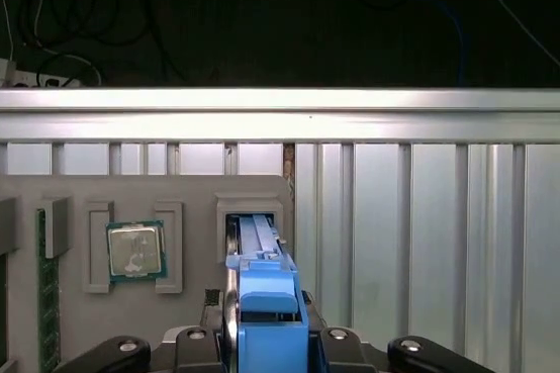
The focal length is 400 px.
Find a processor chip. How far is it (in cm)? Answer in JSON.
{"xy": [136, 250], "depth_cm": 25.4}
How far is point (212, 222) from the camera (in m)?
0.265
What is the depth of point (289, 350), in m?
0.113
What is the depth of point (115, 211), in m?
0.264
